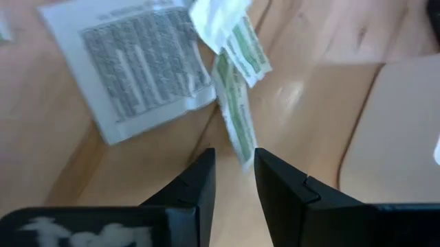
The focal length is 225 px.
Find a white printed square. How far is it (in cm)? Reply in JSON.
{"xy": [141, 65], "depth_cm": 8.6}
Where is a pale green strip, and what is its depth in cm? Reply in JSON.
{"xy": [234, 127], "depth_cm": 11.3}
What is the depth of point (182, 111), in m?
0.097
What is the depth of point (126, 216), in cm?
3.5
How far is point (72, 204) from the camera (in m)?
0.082
